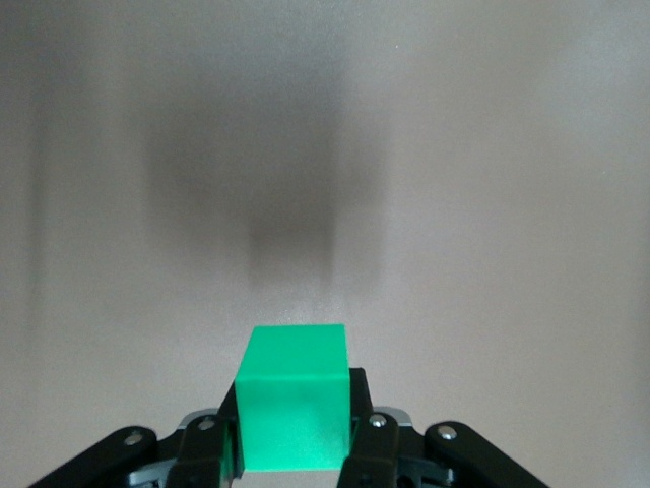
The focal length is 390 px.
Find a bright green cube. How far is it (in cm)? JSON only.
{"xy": [291, 381], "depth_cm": 11.7}
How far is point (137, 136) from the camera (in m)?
0.228
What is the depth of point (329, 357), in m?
0.129
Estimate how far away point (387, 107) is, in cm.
23.9
